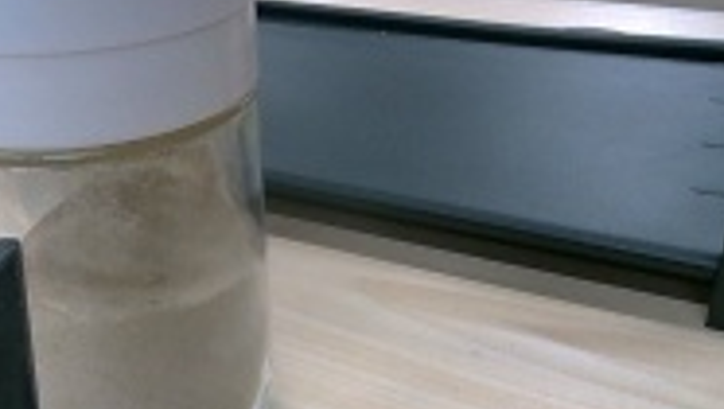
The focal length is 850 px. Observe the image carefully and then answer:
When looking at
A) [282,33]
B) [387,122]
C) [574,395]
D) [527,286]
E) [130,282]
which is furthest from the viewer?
[282,33]

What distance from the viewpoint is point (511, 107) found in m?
0.379

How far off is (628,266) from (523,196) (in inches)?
1.85

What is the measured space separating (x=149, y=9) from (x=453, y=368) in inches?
5.75

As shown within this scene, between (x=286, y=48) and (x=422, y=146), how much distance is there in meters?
0.134

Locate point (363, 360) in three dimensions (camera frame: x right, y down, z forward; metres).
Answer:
(0.000, 0.046, 0.248)

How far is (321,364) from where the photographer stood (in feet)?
0.807

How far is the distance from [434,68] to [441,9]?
11.9 centimetres

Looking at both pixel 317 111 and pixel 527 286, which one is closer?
pixel 527 286

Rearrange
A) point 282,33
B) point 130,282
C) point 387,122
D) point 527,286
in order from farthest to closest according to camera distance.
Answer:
point 282,33, point 387,122, point 527,286, point 130,282

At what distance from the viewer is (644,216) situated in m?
0.297

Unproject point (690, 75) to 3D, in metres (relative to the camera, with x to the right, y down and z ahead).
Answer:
(0.159, -0.062, 0.419)

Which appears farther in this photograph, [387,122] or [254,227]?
[387,122]

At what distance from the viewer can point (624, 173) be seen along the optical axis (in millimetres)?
325

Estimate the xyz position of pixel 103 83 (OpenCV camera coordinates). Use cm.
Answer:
(-4.4, -2.0, 14.2)

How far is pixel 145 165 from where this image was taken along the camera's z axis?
152 millimetres

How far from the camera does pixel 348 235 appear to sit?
30.8 cm

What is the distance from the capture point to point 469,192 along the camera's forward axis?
0.308m

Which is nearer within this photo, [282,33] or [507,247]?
[507,247]

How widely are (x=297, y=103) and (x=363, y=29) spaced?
0.363 feet

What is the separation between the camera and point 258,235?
19.0 centimetres

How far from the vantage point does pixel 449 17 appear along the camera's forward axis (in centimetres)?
46.6

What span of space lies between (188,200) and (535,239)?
15.0 centimetres
